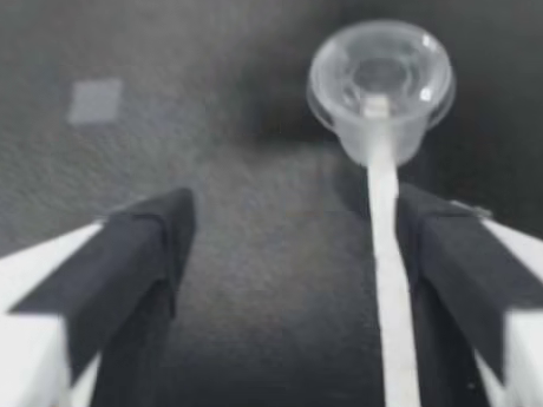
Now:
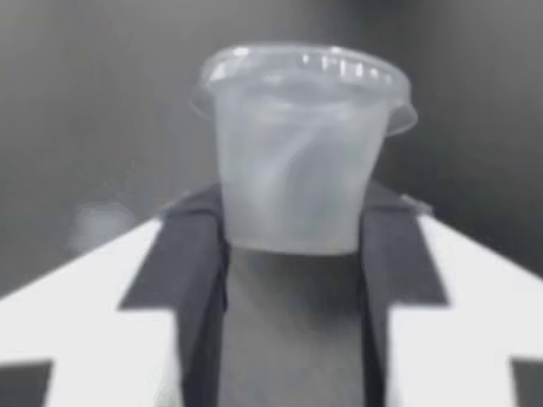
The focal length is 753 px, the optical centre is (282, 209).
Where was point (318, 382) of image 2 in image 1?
[315, 247]
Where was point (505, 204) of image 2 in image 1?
[485, 78]
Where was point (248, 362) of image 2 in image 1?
[248, 230]
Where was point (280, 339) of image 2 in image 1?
[277, 208]
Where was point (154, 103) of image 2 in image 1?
out of view
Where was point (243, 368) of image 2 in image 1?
[244, 236]
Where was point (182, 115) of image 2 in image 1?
out of view
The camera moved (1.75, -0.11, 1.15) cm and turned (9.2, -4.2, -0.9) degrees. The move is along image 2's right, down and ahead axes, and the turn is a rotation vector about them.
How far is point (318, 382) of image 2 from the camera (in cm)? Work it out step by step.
Match in image 1: (315, 247)
Lens distortion: small
Without the rotation = (315, 247) rotated by (-9.2, 4.2, 0.9) degrees = (370, 372)
Disparity in x = 370 - 318 = 52 px
Pixels from centre = 370 - 282 = 88 px
Depth = (focal length * move right - pixels from centre * move ahead) / disparity = (753 * 1.75 - 88 * 1.15) / 52 = (1317.75 - 101.2) / 52 = 1216.55 / 52 = 23.4 cm
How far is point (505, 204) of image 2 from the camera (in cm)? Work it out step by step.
Match in image 1: (485, 78)
Lens distortion: small
Without the rotation = (485, 78) rotated by (-9.2, 4.2, 0.9) degrees = (543, 202)
Disparity in x = 543 - 505 = 38 px
Pixels from centre = 543 - 282 = 261 px
Depth = (focal length * move right - pixels from centre * move ahead) / disparity = (753 * 1.75 - 261 * 1.15) / 38 = (1317.75 - 300.15) / 38 = 1017.6 / 38 = 26.8 cm
